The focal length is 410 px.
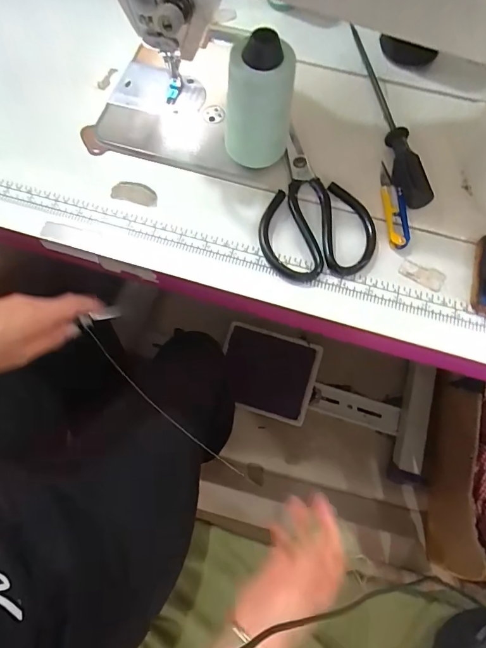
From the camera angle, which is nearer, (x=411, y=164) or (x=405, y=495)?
(x=411, y=164)

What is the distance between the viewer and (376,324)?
350 millimetres

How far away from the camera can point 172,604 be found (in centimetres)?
51.2

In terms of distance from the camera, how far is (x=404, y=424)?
3.260 ft

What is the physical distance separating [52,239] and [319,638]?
541mm

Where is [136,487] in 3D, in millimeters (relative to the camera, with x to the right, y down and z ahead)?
(-132, 203, 503)

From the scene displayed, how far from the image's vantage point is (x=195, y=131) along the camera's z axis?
455 millimetres

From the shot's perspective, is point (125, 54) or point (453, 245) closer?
point (453, 245)

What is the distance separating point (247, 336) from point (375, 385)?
358 millimetres

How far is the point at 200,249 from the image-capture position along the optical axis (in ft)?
1.223

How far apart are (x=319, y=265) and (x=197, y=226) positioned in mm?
119

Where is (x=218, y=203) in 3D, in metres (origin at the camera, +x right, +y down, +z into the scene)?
(-0.024, -0.116, 0.390)

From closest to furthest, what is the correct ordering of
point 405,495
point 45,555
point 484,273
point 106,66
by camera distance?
point 45,555
point 484,273
point 106,66
point 405,495

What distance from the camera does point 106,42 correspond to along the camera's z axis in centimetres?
42.9

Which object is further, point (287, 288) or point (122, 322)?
point (122, 322)

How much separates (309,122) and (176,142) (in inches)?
6.06

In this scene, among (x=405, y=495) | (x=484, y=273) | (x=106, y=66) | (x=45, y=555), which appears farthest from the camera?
(x=405, y=495)

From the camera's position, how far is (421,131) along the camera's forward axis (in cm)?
42.1

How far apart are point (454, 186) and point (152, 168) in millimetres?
306

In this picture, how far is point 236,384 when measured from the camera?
1006mm

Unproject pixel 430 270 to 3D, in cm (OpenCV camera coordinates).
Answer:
(16.8, -4.8, 36.3)

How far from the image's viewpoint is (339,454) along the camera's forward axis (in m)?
0.976

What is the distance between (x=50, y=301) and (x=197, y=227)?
0.530ft
